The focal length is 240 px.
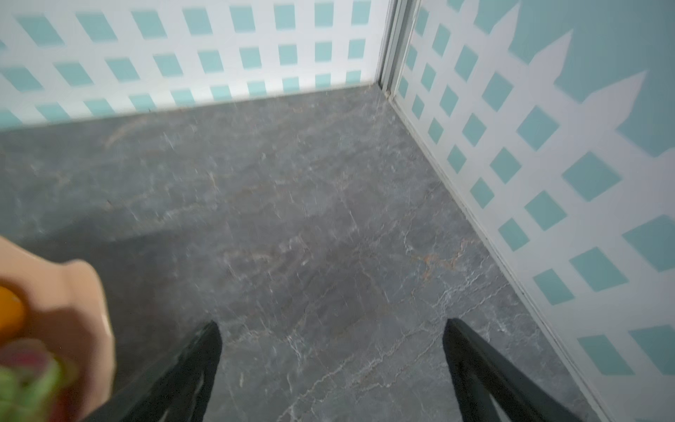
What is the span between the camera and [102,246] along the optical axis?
0.24 m

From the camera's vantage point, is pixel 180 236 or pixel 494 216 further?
pixel 494 216

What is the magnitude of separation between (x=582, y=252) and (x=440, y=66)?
0.892ft

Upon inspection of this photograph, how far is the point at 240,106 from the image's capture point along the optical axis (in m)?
0.38

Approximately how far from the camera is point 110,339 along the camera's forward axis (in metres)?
0.15

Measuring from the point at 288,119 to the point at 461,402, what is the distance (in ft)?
1.17

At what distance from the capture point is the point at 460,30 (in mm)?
301

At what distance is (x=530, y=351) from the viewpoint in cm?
20.8

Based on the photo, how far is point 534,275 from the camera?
0.885ft

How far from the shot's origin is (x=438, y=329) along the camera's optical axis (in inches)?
8.44

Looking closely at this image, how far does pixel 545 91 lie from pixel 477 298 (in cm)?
19.6

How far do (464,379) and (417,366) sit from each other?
137mm

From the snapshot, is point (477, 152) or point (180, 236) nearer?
point (180, 236)

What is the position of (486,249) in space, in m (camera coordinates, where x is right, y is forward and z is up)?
(0.172, 0.263, -0.050)

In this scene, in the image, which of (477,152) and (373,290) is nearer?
(373,290)

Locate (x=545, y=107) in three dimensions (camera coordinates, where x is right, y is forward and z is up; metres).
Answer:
(0.205, 0.227, 0.085)

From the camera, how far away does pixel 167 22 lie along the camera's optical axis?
0.32m
